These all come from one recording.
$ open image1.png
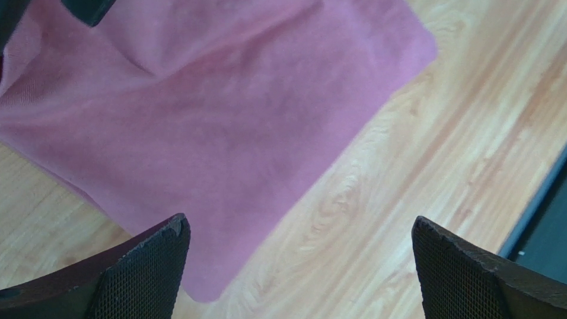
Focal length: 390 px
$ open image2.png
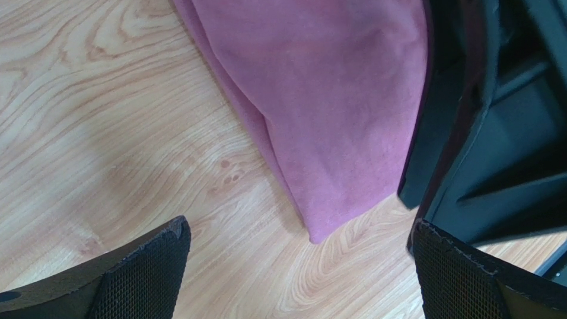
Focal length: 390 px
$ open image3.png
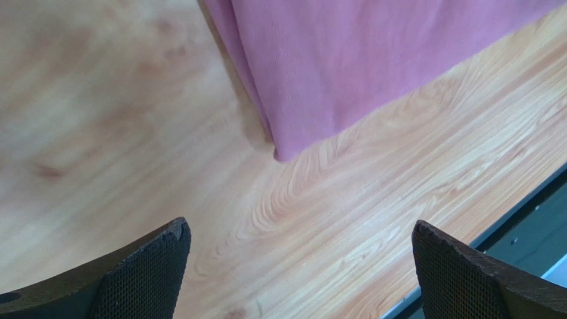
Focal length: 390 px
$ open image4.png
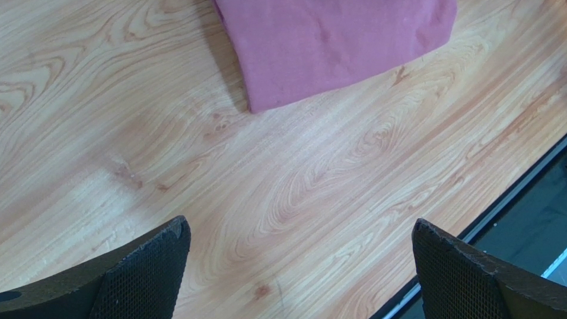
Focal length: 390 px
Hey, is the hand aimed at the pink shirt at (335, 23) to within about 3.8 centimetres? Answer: No.
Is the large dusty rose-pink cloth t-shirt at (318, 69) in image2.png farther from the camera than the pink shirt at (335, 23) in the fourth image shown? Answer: No.
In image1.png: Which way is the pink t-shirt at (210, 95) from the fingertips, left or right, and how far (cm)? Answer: Left: 5.2 centimetres.
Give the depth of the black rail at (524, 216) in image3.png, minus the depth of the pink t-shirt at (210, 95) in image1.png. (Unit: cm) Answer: 14.7 centimetres.
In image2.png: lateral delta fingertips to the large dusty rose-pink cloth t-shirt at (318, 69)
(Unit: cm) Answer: Right: 1.1 centimetres.
